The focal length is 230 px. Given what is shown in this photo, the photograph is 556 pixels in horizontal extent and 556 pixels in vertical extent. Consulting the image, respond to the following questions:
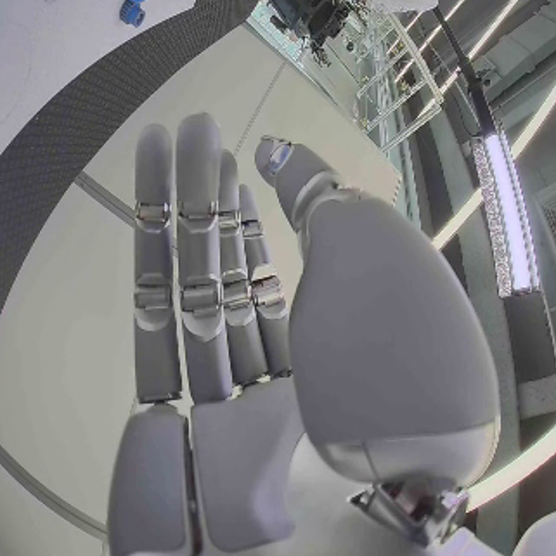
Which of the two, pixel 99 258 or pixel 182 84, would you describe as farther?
pixel 182 84

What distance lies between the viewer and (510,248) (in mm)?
404

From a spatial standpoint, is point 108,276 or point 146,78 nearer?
point 146,78

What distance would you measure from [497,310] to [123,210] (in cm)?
259.2

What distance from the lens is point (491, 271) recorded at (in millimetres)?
1573

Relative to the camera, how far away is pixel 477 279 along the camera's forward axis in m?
1.707

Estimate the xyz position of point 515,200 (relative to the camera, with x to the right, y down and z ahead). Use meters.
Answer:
(0.612, -0.141, 0.389)

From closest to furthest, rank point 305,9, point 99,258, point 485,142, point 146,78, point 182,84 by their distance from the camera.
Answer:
point 146,78 → point 485,142 → point 99,258 → point 182,84 → point 305,9

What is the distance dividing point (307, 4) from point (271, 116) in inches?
36.10

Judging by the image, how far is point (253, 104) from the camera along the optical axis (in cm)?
108.9

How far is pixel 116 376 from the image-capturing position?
0.891 m

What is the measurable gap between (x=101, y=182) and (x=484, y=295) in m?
2.715

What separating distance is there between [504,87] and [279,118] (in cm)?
332.1

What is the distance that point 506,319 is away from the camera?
4.511ft

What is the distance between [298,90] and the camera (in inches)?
44.67

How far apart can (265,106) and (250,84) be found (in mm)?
131

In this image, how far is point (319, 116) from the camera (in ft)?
3.896

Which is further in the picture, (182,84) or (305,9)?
(305,9)

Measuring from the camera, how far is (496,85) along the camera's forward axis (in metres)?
1.832

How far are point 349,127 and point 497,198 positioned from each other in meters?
0.997

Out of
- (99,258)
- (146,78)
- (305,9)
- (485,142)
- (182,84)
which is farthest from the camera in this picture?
(305,9)

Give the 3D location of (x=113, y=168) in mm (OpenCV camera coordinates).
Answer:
(-620, -296, 719)

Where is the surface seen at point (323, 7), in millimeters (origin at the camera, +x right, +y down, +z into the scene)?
(288, -1624, 1254)
